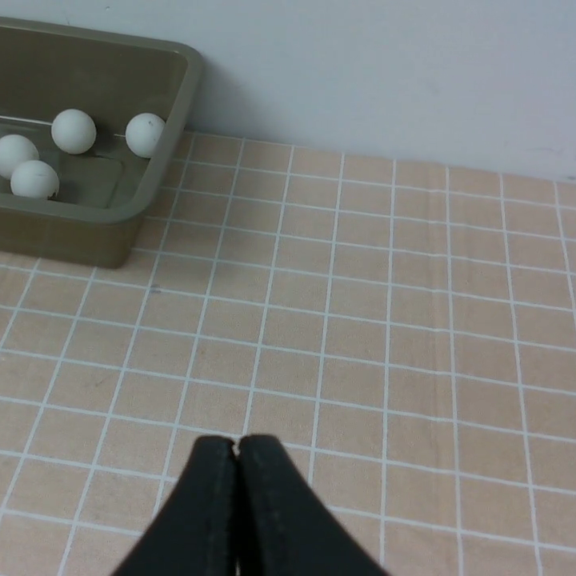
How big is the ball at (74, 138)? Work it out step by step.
Physical size: about 3.9 cm
Edge pixels: (74, 109), (74, 154)
Size in the image = 154 - 109 = 45 px
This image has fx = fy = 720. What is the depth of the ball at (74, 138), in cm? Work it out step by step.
Distance = focal length * physical size / size in the image = 720 * 3.9 / 45 = 62.4 cm
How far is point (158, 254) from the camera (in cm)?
60.3
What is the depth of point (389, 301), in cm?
57.3
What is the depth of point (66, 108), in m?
0.69
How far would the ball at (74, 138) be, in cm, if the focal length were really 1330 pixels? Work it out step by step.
Distance = focal length * physical size / size in the image = 1330 * 3.9 / 45 = 115.3 cm
